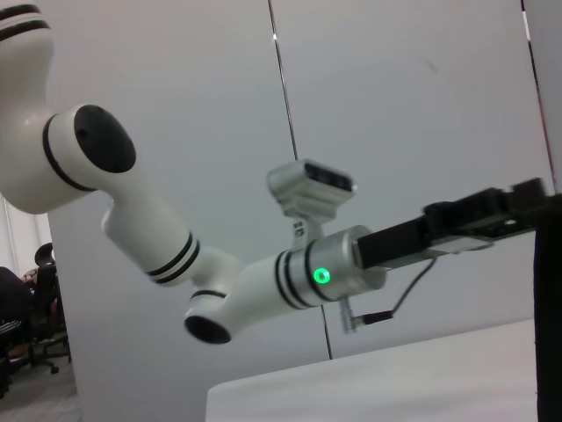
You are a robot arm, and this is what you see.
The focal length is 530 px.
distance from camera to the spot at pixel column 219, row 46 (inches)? 33.3 in.
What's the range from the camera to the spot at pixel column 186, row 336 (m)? 0.862 m.
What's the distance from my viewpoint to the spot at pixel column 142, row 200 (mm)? 494 mm.
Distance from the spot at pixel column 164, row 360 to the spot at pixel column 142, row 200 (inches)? 17.6 in.
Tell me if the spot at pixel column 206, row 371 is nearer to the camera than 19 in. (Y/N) N.
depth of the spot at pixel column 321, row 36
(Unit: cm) 85.7 cm.
